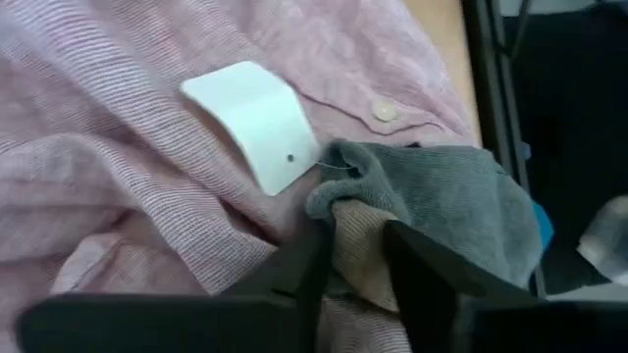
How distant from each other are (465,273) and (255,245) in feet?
0.196

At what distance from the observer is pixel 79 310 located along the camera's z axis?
0.035m

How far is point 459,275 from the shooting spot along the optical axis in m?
0.065

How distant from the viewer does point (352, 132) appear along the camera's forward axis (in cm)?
14.8

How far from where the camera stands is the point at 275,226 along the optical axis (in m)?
0.116

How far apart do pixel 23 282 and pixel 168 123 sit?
0.216 ft

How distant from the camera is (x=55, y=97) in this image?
103 millimetres

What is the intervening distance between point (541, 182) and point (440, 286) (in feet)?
0.601

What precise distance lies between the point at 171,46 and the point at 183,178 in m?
0.051

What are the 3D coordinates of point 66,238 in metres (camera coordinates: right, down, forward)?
(-0.081, 0.019, 0.102)

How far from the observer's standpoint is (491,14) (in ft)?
0.666

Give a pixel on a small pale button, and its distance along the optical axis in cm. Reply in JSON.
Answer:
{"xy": [386, 112], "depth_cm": 15.6}

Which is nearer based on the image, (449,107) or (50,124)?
(50,124)

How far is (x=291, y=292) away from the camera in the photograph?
0.197 ft

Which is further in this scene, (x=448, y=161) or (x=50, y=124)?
(x=448, y=161)

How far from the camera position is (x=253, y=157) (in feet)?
0.365

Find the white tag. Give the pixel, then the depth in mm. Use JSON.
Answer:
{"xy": [257, 124], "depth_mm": 114}

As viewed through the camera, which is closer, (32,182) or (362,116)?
(32,182)

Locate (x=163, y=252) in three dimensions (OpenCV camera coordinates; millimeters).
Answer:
(-50, 24, 104)

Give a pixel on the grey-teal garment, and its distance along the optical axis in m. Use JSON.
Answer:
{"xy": [443, 200], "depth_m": 0.125}
